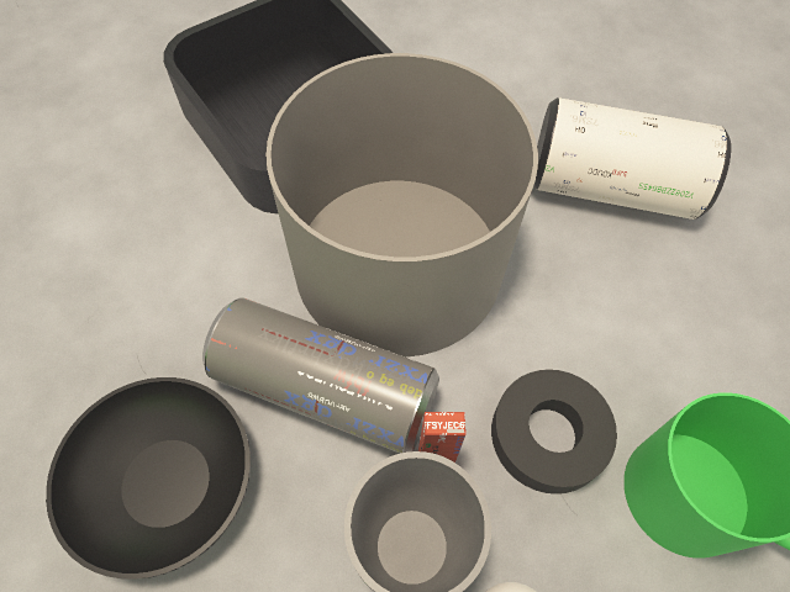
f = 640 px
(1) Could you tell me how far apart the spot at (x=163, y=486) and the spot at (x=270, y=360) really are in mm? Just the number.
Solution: 100
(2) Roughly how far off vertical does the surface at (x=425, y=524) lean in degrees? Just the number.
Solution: 90
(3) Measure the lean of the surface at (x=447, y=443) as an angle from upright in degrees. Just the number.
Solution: 0
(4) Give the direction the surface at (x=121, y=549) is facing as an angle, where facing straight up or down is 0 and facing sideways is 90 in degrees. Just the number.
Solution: 38
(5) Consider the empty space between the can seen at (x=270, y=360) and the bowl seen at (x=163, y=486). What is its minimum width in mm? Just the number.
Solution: 7
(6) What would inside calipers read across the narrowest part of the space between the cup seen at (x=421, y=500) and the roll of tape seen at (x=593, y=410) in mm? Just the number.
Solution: 43
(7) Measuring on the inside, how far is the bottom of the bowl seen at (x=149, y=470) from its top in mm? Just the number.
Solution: 29
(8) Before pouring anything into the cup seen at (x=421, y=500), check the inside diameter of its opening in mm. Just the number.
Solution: 62
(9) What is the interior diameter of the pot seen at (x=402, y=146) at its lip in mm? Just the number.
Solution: 143
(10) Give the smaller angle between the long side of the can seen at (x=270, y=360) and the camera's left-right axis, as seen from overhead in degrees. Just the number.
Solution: 22
